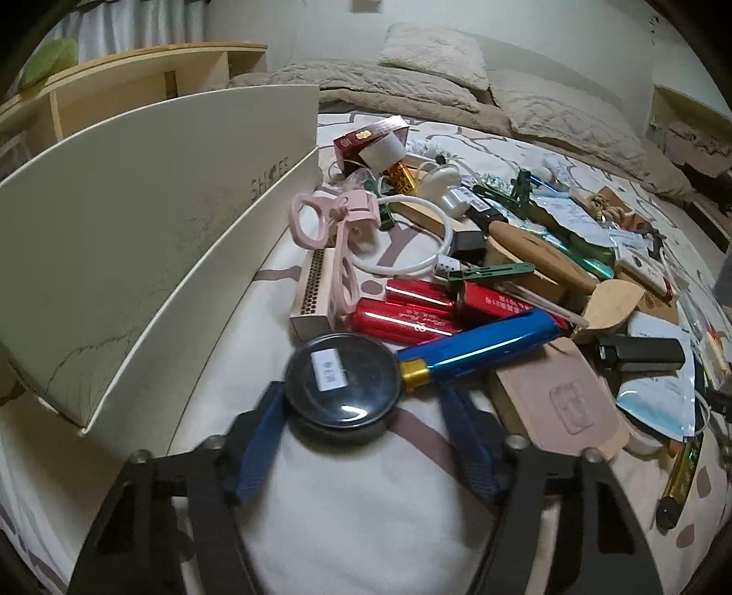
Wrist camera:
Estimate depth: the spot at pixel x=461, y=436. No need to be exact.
About 0.09 m.
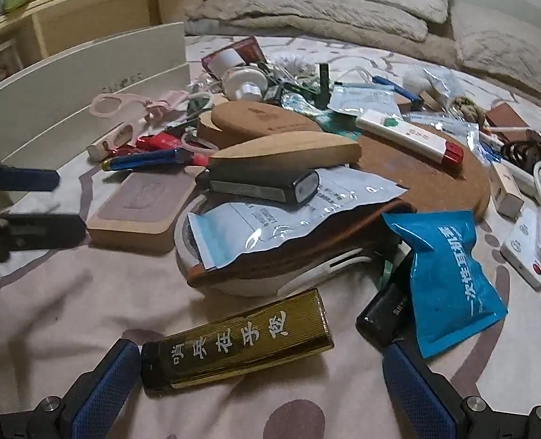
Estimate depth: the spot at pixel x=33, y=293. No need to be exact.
About 0.13 m.
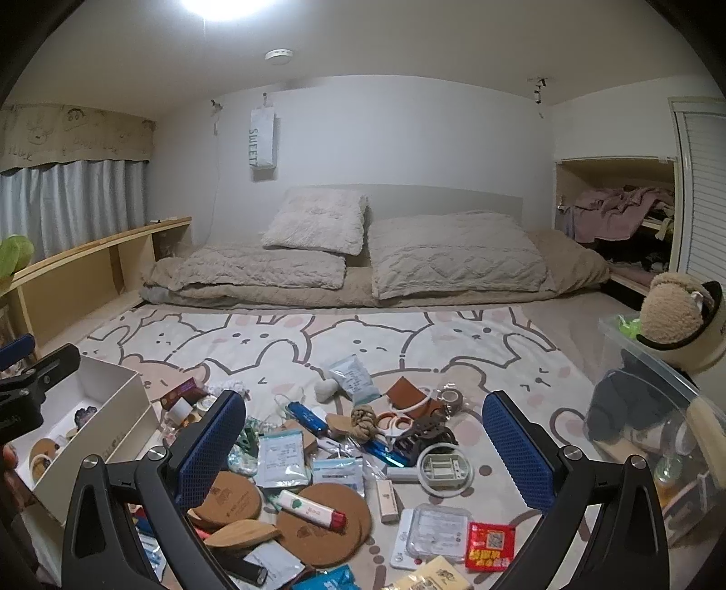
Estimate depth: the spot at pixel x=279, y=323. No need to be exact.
About 0.79 m.
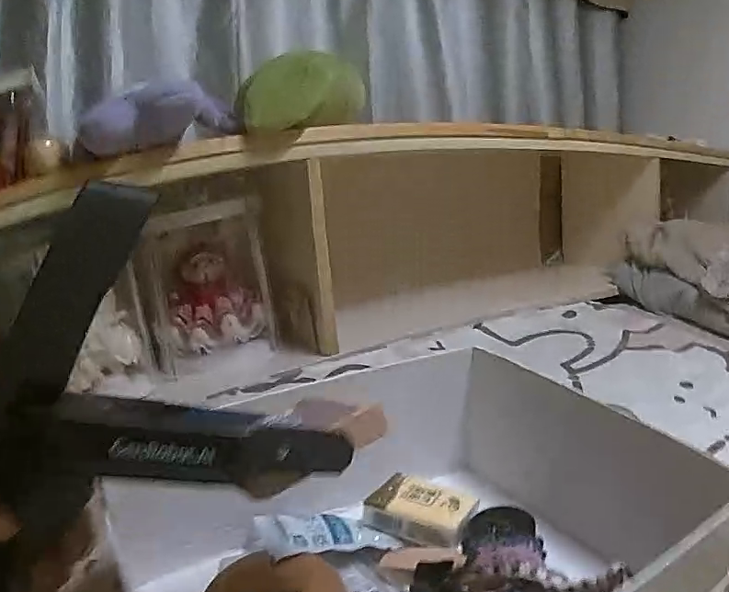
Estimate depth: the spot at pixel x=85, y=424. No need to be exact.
About 0.16 m.
